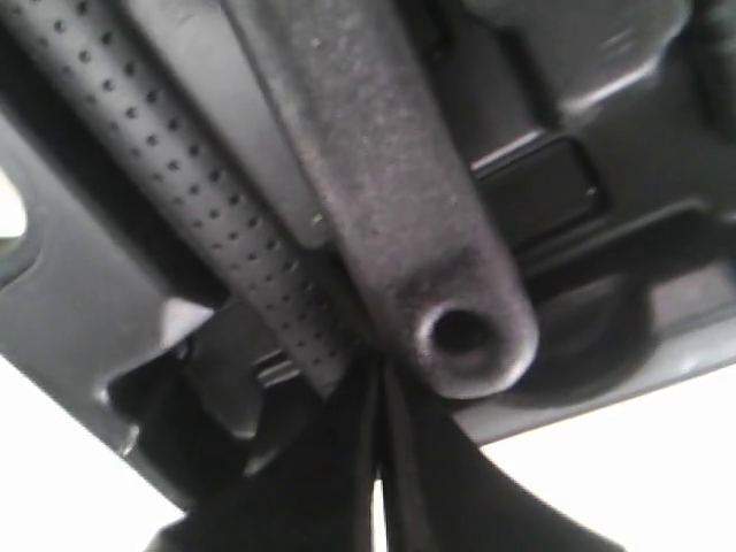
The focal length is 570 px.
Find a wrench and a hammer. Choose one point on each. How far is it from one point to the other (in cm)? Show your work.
Wrench: pixel (443, 276), depth ≈ 9.3 cm
Hammer: pixel (217, 230), depth ≈ 11.2 cm
Offset in the image plane ≈ 4.3 cm
Depth offset = 11.2 - 9.3 = 1.9 cm
Straight-line distance = sqrt(offset in the image plane^2 + depth offset^2) = sqrt(4.3^2 + 1.9^2) = 4.7 cm
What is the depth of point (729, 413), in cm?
14.9
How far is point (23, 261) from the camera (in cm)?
11.5
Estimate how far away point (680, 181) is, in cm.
11.4
